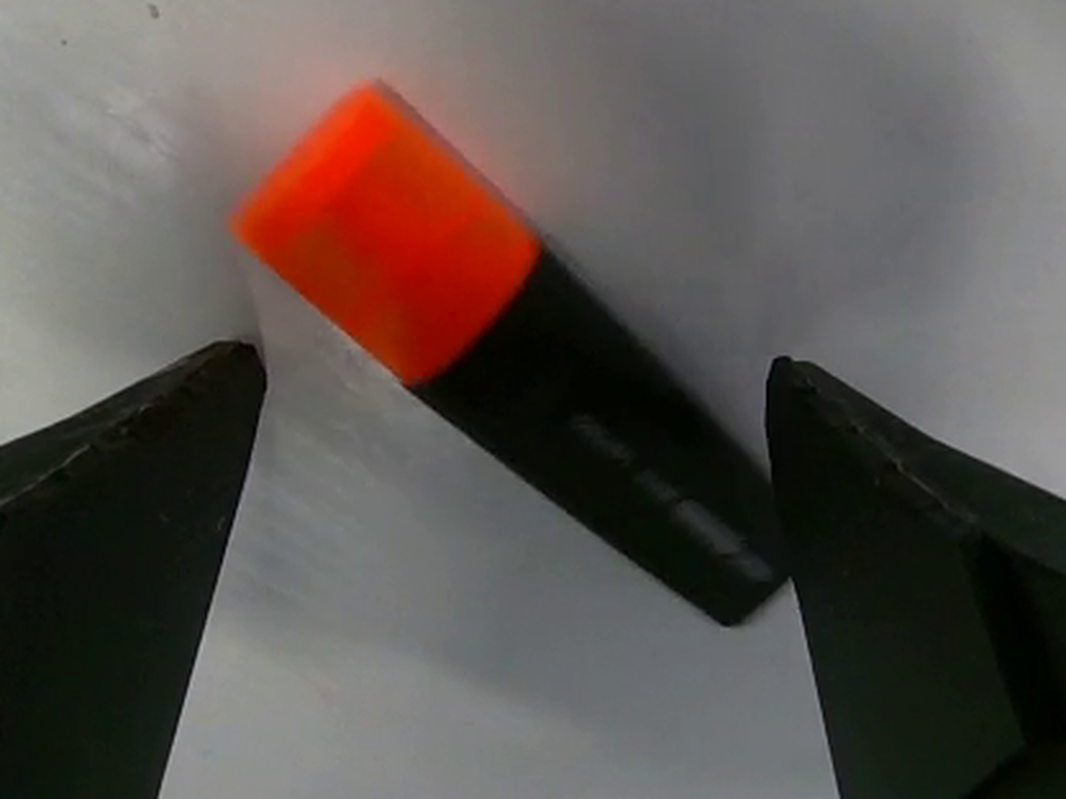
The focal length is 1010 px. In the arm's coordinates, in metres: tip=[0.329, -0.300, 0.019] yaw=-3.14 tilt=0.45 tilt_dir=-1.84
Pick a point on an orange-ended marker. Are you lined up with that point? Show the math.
Orange-ended marker: pixel (372, 216)
Spot straight below the gripper: (504, 375)
Gap right in the image ≈ -0.017 m
Gap up in the image ≈ 0.032 m
Image right, in the arm's axes = (cos(yaw), sin(yaw)) = (cos(-3.14), sin(-3.14)) = (-1.000, -0.002)
Image up, in the arm's axes = (-sin(yaw), cos(yaw)) = (0.002, -1.000)
Move = gap right × image right + gap up × image up = -0.017 × (-1.000, -0.002) + 0.032 × (0.002, -1.000) = (0.017, -0.032) m
New position = tip + move = (0.329, -0.300) + (0.017, -0.032) = (0.346, -0.332) m
Distance to move = √(0.017² + (-0.032)²) = 0.036 m
Lined up (within 0.02 m)? 0.036 ≥ 0.02, so no
